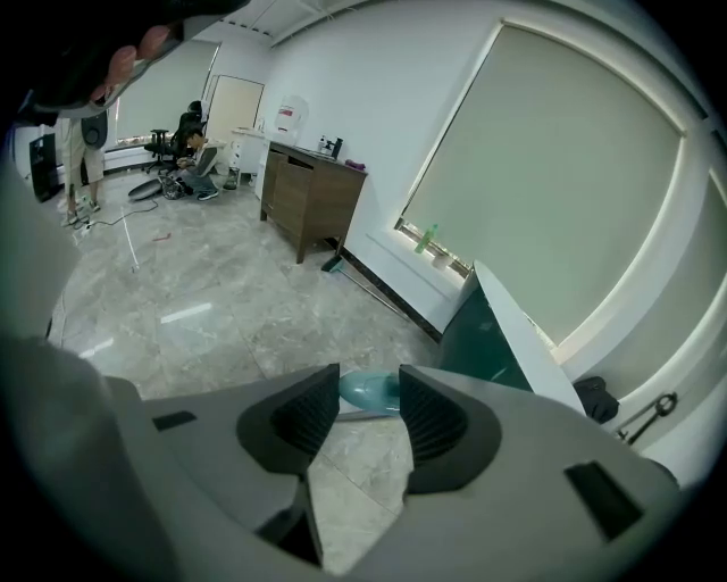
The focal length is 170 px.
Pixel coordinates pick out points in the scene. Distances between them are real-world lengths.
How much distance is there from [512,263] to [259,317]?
1.602 m

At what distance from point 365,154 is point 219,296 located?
1454mm

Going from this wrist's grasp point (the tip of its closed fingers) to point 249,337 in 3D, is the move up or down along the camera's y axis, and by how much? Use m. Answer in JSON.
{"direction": "down", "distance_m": 0.209}

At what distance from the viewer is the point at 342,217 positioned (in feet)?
4.481

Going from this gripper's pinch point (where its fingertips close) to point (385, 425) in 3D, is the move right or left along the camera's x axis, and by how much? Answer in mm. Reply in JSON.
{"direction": "right", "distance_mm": 99}

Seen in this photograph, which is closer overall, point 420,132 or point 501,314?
point 501,314

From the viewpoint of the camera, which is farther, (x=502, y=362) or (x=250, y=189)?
(x=250, y=189)

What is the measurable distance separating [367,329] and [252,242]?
3.904 feet

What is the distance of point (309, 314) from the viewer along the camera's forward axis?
1015 millimetres

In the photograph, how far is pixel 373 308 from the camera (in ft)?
4.186

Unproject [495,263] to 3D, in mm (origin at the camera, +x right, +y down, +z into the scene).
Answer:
(888, -151, 1013)

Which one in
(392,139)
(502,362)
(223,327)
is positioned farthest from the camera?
(392,139)

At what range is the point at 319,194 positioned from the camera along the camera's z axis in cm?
107.3

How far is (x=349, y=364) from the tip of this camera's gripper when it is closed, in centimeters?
85.5

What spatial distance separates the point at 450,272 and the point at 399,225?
1.954 feet

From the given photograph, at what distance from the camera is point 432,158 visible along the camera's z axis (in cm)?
106.3

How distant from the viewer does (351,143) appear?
1234 millimetres

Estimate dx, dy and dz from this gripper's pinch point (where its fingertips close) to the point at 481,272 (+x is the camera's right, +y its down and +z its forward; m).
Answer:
(0.514, -0.110, 0.571)

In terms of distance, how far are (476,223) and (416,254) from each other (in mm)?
478

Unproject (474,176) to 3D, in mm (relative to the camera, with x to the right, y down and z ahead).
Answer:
(728, -733, 935)

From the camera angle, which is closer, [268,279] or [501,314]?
[501,314]

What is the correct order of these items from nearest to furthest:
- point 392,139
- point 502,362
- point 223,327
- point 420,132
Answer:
point 502,362 → point 223,327 → point 420,132 → point 392,139

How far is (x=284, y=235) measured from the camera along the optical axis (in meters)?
1.546

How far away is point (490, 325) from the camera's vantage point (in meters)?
0.423

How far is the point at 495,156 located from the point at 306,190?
4.171 ft

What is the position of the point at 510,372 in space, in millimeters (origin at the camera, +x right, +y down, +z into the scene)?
(384, 232, 349)

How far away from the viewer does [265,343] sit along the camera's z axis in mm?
765
